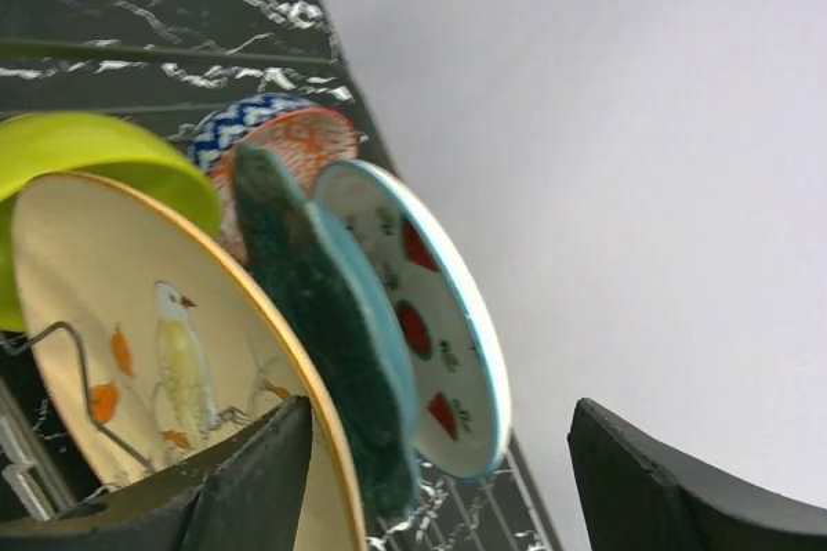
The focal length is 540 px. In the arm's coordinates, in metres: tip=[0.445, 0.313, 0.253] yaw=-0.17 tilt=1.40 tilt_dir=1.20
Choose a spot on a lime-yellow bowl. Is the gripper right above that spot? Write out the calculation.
Lime-yellow bowl: at (42, 144)
Going straight down, the gripper lands at: (106, 495)
Offset right in the picture: about -0.090 m
Offset up in the picture: about 0.100 m
Picture right, in the arm's axes = (cos(yaw), sin(yaw)) = (cos(-0.17), sin(-0.17)) = (0.986, -0.169)
Picture up, in the arm's axes = (-sin(yaw), cos(yaw)) = (0.169, 0.986)
Move = offset right * picture right + offset up * picture up = -0.090 * (0.986, -0.169) + 0.100 * (0.169, 0.986) = (-0.072, 0.114) m
New position = tip + move = (0.445, 0.313) + (-0.072, 0.114) = (0.373, 0.427) m
Distance to move = sqrt((-0.072)^2 + 0.114^2) = 0.135 m
Lined up (within 0.02 m)? 0.135 >= 0.02, so no
